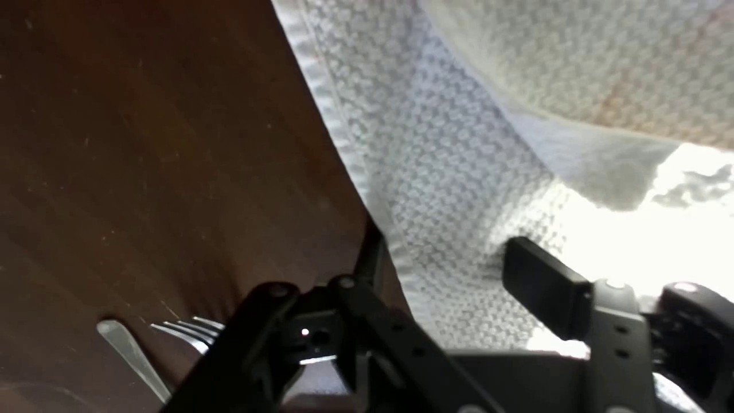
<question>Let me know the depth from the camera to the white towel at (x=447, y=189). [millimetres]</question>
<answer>147 millimetres</answer>
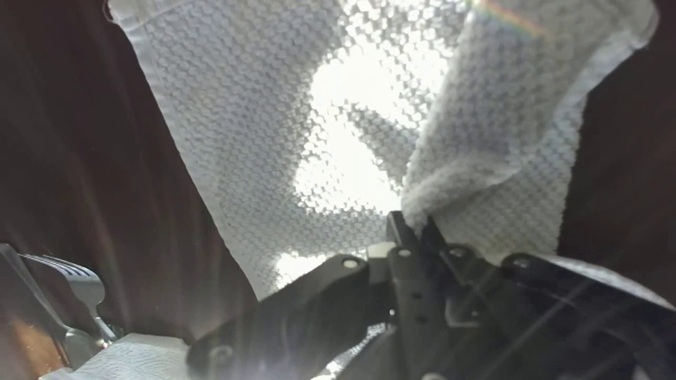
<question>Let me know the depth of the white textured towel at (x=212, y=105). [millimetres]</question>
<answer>165 millimetres</answer>
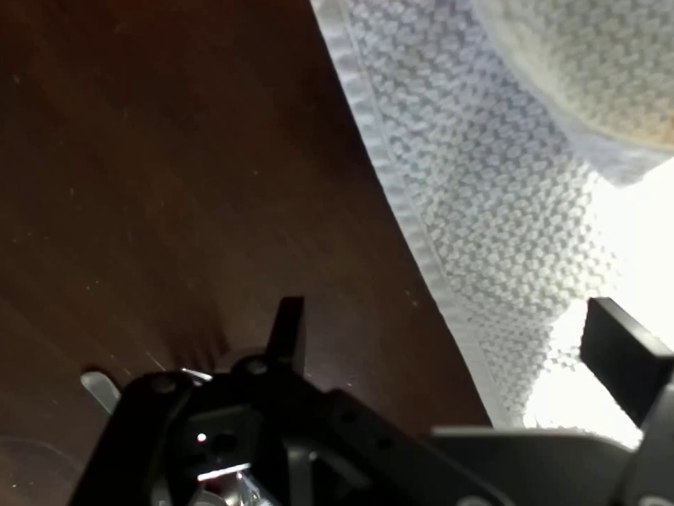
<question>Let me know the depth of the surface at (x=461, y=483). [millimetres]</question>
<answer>73 millimetres</answer>
